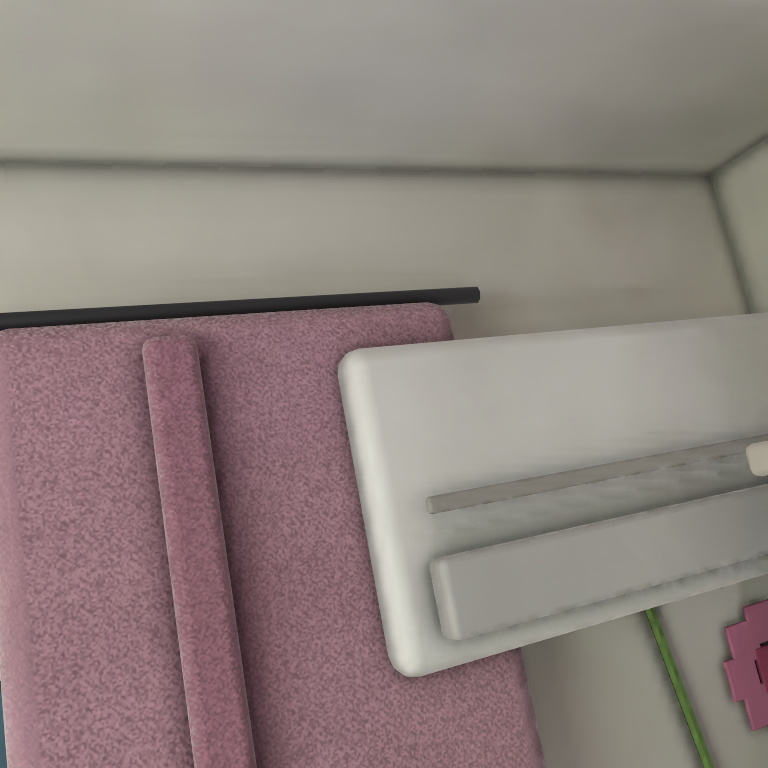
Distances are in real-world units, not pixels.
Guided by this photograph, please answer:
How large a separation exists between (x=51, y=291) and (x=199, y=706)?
54.2cm

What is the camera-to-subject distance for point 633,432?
3.151ft

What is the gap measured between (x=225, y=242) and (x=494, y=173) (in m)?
0.49

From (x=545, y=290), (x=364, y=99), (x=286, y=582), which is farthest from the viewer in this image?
(x=545, y=290)

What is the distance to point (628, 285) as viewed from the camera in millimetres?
1239

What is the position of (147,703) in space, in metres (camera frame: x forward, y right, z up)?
(0.705, -0.243, -0.328)

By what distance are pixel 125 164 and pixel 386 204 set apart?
391 millimetres

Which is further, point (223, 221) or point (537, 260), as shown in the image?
point (537, 260)

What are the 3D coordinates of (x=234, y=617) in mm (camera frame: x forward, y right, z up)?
(724, -157, -246)

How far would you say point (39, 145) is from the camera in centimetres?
88.3

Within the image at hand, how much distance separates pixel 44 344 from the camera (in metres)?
0.76

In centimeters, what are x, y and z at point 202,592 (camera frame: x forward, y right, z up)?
(71.2, -18.8, -21.6)

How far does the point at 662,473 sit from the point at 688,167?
2.254ft

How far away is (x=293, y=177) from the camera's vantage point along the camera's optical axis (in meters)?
1.05

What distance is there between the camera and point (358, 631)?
79.8 cm

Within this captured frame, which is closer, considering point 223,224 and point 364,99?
point 364,99

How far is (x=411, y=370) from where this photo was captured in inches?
33.90

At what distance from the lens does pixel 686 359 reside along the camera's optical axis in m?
1.03

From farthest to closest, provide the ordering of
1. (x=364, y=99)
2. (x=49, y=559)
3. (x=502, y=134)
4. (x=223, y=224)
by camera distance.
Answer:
(x=502, y=134)
(x=223, y=224)
(x=364, y=99)
(x=49, y=559)

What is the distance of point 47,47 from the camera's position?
72.4 cm

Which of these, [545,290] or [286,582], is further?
[545,290]

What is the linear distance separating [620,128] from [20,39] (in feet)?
2.86

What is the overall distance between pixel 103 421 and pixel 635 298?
0.92 metres
